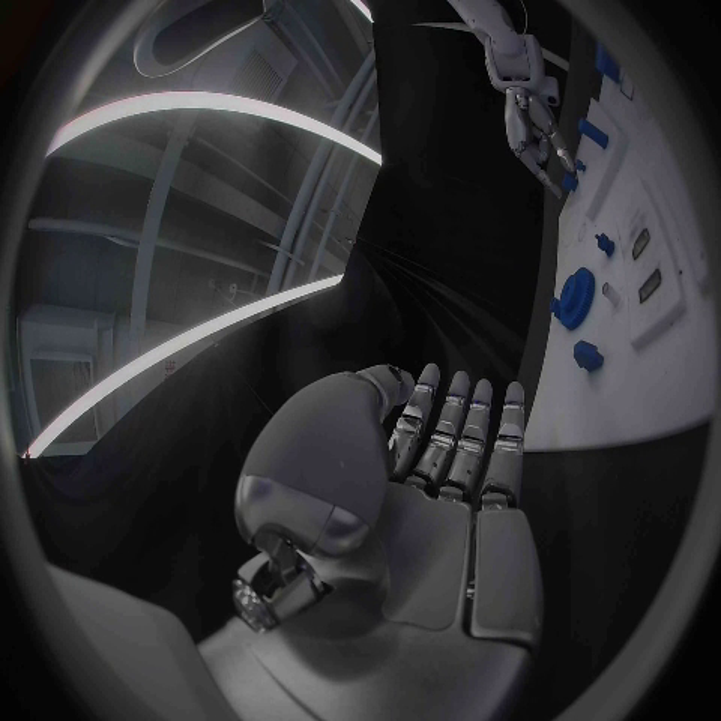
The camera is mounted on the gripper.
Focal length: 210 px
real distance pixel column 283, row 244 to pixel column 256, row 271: 0.44 meters
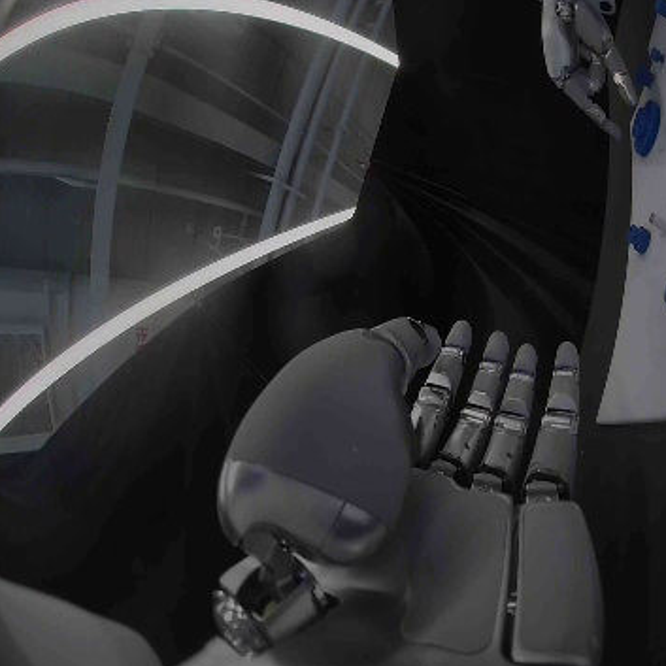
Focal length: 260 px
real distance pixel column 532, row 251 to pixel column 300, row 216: 2.68 meters
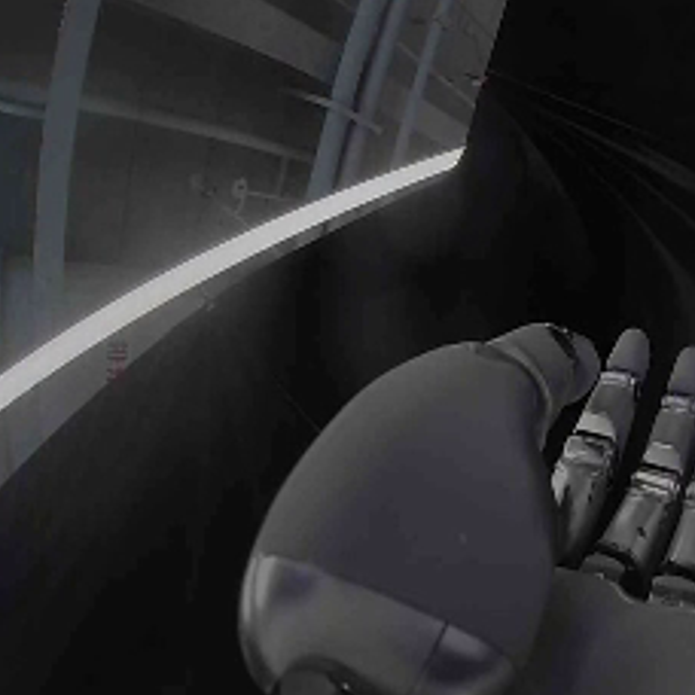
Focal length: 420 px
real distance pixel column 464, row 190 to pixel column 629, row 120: 0.55 meters
